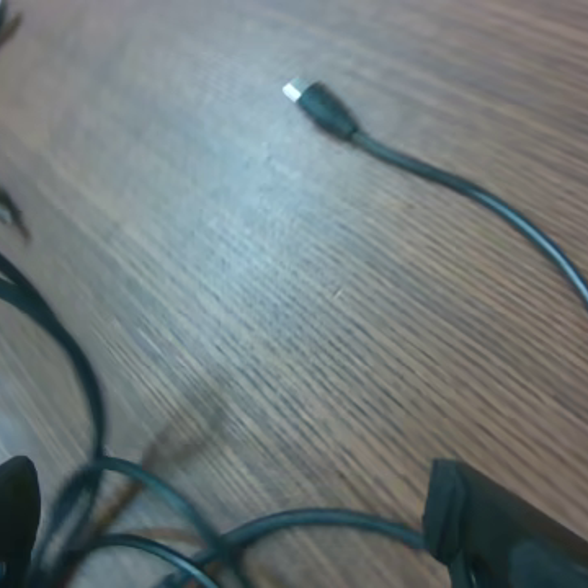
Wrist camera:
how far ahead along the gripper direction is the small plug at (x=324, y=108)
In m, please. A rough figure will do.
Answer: 0.11 m
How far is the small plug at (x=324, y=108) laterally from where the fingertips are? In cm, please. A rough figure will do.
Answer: right by 3 cm
